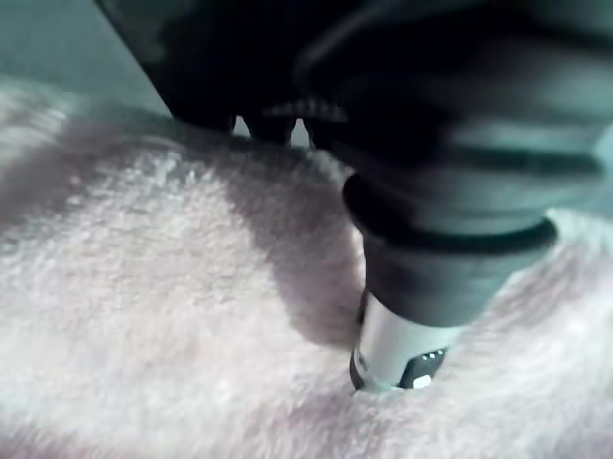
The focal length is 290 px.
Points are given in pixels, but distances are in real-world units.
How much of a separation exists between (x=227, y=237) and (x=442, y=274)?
7.9cm

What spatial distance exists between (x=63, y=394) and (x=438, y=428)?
12.9 centimetres

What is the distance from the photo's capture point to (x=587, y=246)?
0.113 meters

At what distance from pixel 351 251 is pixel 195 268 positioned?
0.060 m

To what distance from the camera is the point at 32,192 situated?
11.1 cm

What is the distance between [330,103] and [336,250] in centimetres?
5.7

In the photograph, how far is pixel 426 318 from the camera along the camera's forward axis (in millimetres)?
71

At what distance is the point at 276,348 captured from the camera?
0.104 m

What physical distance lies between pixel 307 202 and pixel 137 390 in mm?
90

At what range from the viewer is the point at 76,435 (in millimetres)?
95

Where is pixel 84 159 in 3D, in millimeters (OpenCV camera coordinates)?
(-91, -32, 115)

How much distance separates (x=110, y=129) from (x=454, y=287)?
0.449 ft

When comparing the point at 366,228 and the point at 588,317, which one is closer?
the point at 366,228

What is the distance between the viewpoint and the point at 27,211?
109mm

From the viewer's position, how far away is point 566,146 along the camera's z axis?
0.150 feet

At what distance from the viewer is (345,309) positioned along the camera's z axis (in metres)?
0.108

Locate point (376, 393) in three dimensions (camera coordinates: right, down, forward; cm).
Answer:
(2.2, 5.4, 10.1)

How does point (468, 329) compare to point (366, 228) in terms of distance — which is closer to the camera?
point (366, 228)

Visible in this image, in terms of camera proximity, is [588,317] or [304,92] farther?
[588,317]

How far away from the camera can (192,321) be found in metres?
0.106

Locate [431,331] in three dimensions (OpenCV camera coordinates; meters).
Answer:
(0.030, 0.023, 0.074)
